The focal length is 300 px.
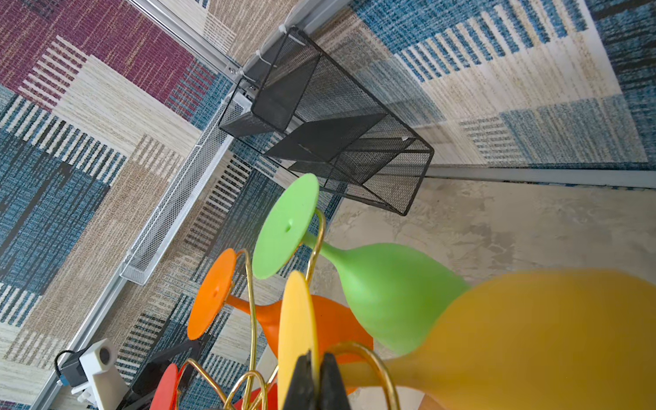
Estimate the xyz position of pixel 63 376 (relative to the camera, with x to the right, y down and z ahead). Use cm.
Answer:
(-34.3, 20.8, 36.9)

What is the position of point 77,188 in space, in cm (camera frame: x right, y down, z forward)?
(-54.2, -3.2, 61.5)

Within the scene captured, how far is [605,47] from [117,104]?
80.7 cm

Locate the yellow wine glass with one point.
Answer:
[582,368]

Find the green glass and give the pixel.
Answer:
(390, 291)

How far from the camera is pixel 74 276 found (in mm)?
630

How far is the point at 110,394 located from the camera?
369mm

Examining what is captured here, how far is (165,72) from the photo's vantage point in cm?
67.4

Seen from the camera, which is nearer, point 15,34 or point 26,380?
point 15,34

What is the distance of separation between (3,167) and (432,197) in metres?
0.845

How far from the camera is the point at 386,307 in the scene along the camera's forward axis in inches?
8.60

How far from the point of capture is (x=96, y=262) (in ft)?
2.127

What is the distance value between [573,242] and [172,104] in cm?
78.5

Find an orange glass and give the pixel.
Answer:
[212,296]

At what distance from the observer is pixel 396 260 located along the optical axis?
23.1cm

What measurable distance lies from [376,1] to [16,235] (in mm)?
782

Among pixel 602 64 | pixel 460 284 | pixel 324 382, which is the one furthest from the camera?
pixel 602 64

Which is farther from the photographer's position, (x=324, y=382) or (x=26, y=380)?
(x=26, y=380)

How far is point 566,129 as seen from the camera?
1.284 feet

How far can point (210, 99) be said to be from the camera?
2.391ft
